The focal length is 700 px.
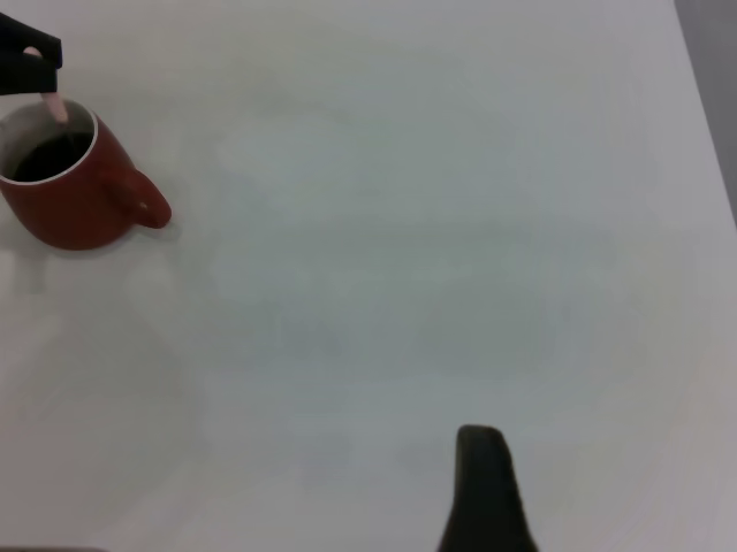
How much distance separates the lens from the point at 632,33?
67.5 centimetres

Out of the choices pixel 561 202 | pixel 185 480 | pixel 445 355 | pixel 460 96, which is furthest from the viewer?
pixel 460 96

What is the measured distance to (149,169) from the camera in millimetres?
606

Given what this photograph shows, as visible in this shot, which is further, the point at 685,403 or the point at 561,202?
the point at 561,202

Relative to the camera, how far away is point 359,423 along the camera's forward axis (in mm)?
493

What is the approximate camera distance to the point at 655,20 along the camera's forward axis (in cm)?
68.3

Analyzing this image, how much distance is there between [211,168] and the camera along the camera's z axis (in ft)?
1.986

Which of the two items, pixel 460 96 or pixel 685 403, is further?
pixel 460 96

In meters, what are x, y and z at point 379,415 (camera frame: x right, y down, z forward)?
(0.012, 0.095, 0.495)

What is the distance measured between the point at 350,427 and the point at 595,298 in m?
0.212

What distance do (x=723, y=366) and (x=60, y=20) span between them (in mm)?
671

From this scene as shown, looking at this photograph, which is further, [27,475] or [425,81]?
[425,81]

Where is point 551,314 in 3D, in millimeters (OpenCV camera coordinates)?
(143, 25, 531)

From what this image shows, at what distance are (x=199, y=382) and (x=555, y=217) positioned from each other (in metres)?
0.310

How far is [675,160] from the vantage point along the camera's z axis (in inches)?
23.60

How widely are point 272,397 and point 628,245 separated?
0.302 m

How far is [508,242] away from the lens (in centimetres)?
56.3

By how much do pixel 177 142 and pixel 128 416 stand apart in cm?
25.1

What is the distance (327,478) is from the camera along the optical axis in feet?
1.557

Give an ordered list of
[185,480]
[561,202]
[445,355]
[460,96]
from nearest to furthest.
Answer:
1. [185,480]
2. [445,355]
3. [561,202]
4. [460,96]

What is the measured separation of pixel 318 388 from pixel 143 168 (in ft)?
0.838

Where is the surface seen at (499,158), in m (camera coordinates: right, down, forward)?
(0.118, -0.107, 0.605)

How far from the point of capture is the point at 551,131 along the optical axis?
24.32 inches
